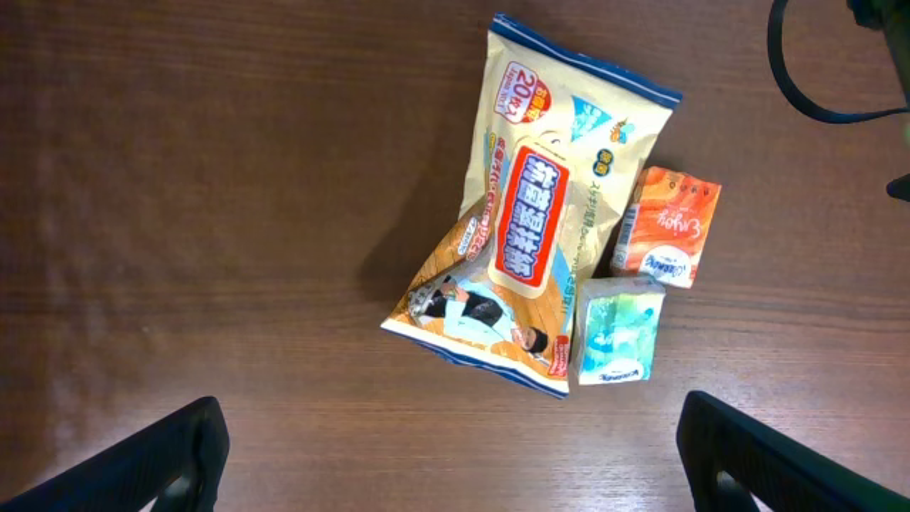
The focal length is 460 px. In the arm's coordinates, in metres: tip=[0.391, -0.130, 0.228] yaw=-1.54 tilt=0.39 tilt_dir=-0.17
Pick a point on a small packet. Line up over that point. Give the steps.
Small packet: at (668, 218)
Spot straight below the gripper: (429, 288)
Offset right in the picture ≈ 0.162 m
Offset up in the picture ≈ 0.046 m
Picture right, in the arm's axes = (cos(yaw), sin(yaw)) = (cos(-1.54), sin(-1.54)) = (0.031, -1.000)
Picture up, in the arm's axes = (-sin(yaw), cos(yaw)) = (1.000, 0.031)
Move = offset right × picture right + offset up × picture up = 0.162 × (0.031, -1.000) + 0.046 × (1.000, 0.031) = (0.051, -0.161) m
Target = tip + move = (0.391, -0.130) + (0.051, -0.161) = (0.442, -0.291) m
Length of the move = √(0.051² + (-0.161)²) = 0.169 m
Lined up to begin with (within 0.02 m)? 0.169 ≥ 0.02, so no
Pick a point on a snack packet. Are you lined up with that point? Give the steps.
Snack packet: at (573, 114)
Spot straight below the gripper: (429, 288)
Offset right in the picture ≈ 0.093 m
Offset up in the picture ≈ 0.112 m
Picture right, in the arm's axes = (cos(yaw), sin(yaw)) = (cos(-1.54), sin(-1.54)) = (0.031, -1.000)
Picture up, in the arm's axes = (-sin(yaw), cos(yaw)) = (1.000, 0.031)
Move = offset right × picture right + offset up × picture up = 0.093 × (0.031, -1.000) + 0.112 × (1.000, 0.031) = (0.115, -0.090) m
Target = tip + move = (0.391, -0.130) + (0.115, -0.090) = (0.506, -0.220) m
Length of the move = √(0.115² + (-0.090)²) = 0.146 m
Lined up (within 0.02 m)? 0.146 ≥ 0.02, so no
